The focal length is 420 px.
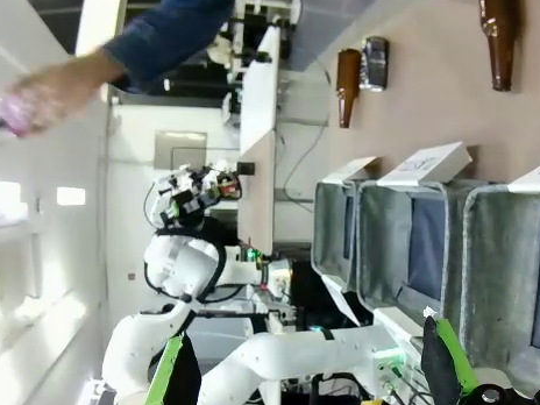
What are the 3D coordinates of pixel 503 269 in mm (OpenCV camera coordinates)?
(247, 66, 399)

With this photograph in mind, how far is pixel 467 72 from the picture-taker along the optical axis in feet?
1.742

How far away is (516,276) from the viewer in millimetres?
391

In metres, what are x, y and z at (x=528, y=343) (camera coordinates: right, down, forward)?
(0.275, 0.145, 0.374)

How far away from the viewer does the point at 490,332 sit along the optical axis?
1.296 ft

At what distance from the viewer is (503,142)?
46.0cm

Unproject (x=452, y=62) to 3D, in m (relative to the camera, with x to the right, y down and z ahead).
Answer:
(0.265, -0.212, 0.566)

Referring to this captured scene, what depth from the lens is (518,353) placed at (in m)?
0.381

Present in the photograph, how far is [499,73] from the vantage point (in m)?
0.432

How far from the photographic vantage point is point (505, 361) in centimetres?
38.8

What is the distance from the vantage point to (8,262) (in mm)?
2661

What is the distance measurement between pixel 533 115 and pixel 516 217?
4.88 inches

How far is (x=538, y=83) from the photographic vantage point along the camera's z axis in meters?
0.398
